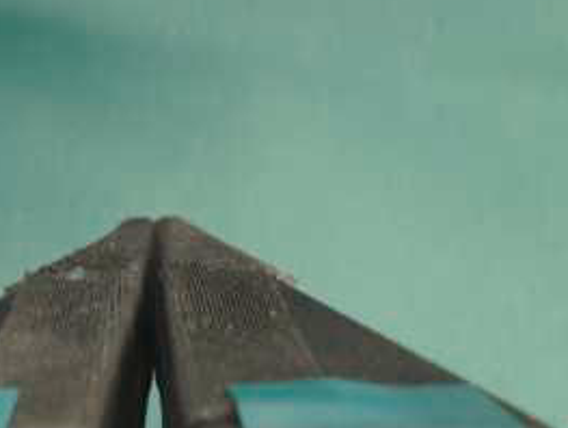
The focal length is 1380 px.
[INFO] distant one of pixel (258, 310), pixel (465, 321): pixel (465, 321)
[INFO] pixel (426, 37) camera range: 0.303 m
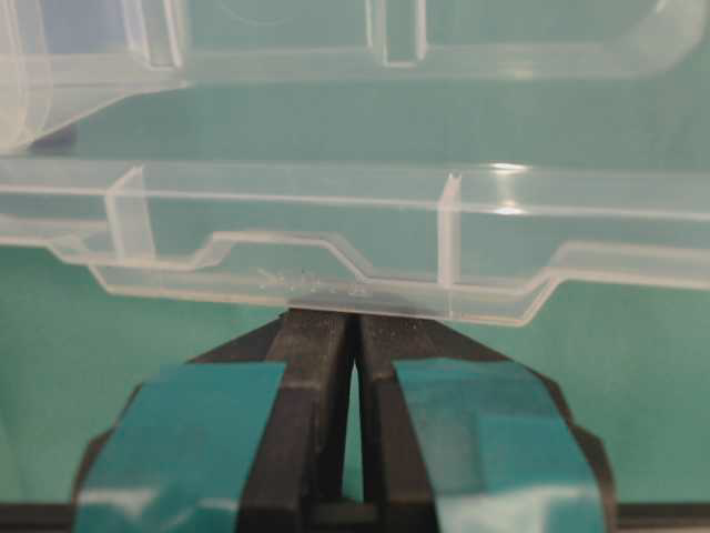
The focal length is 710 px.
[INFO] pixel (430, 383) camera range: 0.084 m
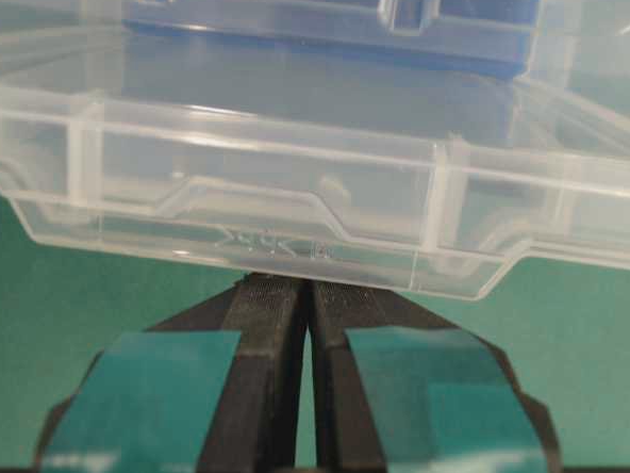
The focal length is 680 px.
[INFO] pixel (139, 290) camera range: 0.308 m
